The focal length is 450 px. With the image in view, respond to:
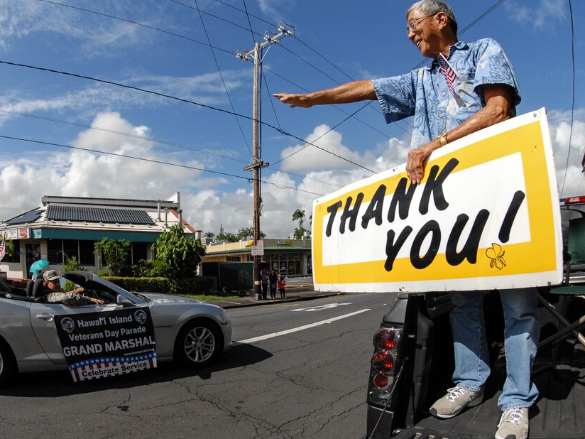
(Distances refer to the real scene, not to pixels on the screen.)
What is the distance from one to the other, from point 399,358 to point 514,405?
53 centimetres

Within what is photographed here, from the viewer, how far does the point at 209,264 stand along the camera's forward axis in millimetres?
28879

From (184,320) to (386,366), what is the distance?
394 centimetres

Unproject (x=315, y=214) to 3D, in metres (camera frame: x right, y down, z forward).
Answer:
(0.14, -0.03, 2.79)

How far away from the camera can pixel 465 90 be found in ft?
7.95

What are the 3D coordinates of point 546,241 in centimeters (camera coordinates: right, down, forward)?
(97, 8, 174)

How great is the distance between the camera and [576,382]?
2.54 meters

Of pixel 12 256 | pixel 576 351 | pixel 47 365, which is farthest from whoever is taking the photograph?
pixel 12 256

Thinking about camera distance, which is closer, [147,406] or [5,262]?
[147,406]

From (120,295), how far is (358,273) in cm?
405

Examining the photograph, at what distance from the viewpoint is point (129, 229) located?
29.3 meters

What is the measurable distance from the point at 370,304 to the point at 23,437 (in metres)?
12.4

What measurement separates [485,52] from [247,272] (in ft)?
87.5

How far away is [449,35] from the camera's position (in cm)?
255

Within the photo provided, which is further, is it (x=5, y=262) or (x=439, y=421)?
(x=5, y=262)

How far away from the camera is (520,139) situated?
73.0 inches

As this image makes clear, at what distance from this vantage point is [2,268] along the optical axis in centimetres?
2898

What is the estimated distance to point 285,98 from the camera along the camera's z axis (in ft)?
9.73

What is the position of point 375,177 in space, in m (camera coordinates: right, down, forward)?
(0.44, -0.23, 2.40)

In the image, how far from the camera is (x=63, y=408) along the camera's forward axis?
4.24 metres

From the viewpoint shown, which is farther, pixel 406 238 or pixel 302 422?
pixel 302 422

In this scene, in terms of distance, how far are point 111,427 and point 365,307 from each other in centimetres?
1080

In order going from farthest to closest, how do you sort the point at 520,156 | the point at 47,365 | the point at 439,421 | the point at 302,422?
the point at 47,365
the point at 302,422
the point at 439,421
the point at 520,156
